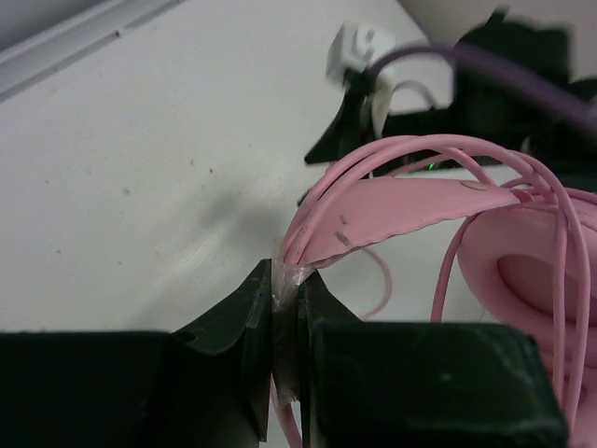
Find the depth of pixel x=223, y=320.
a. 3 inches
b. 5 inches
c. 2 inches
a

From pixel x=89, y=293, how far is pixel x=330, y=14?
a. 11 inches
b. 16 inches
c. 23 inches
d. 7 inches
c

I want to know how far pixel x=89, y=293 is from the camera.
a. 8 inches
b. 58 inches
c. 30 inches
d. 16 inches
d

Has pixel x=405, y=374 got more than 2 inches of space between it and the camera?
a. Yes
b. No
b

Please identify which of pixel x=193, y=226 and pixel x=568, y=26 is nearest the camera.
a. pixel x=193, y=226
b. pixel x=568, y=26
a

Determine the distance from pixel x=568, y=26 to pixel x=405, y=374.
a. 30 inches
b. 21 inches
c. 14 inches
a

